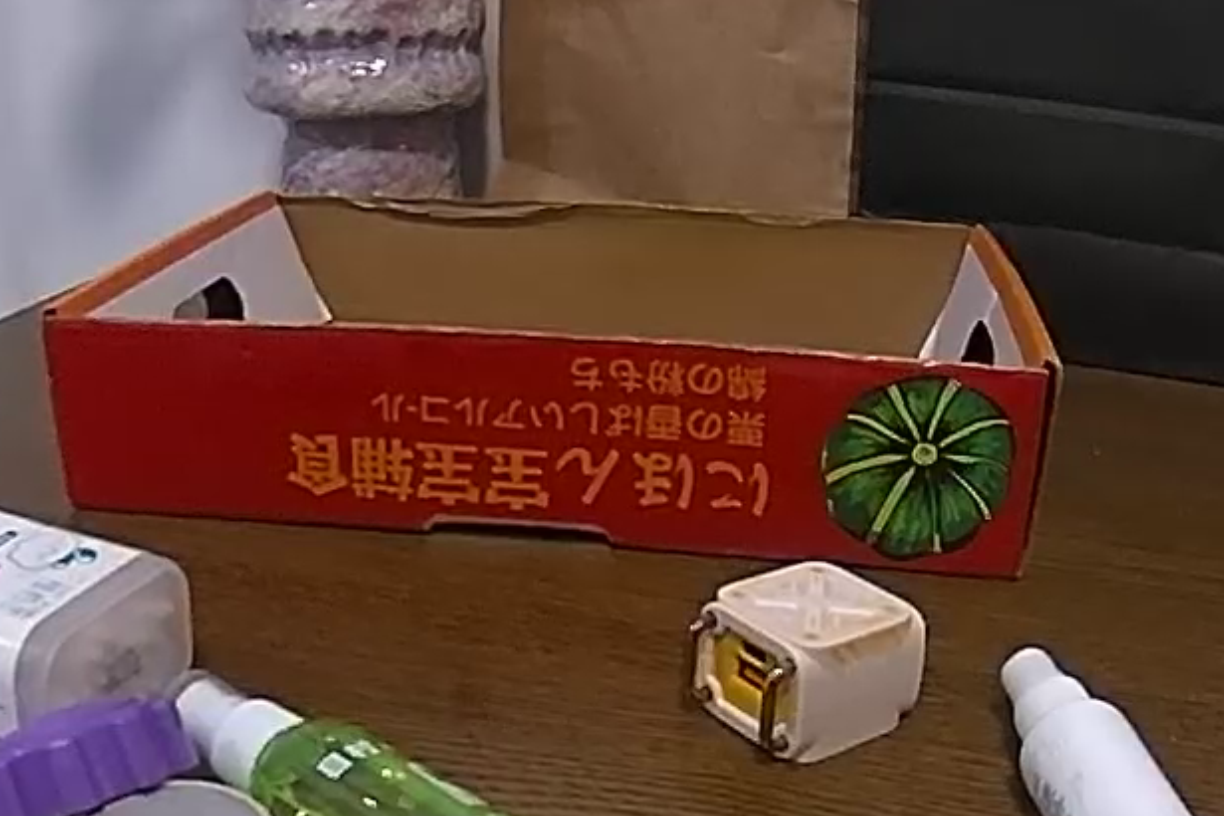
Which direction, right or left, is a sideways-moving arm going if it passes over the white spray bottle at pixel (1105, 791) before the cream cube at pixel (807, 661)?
Left.

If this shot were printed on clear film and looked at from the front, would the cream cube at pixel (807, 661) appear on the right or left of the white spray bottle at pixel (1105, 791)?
Left.

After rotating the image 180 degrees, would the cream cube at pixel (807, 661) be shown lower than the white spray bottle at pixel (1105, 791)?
Yes.

